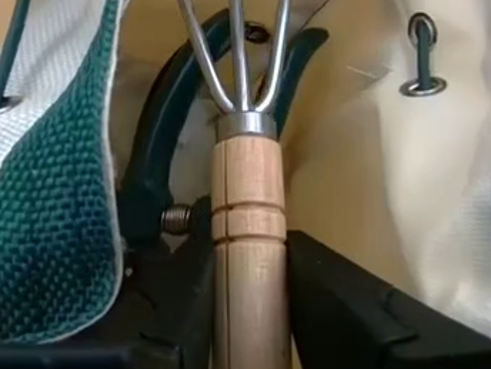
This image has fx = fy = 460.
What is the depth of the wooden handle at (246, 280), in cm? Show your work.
Physical span ≈ 1.3 cm
Edges: (216, 280), (286, 280)
Apparent span = 286 − 216 = 70 px
Depth = focal length × physical span / apparent span = 460 × 1.3 / 70 = 8.5 cm
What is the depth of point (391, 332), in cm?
6.1
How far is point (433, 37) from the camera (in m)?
0.109
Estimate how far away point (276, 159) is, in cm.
9.8
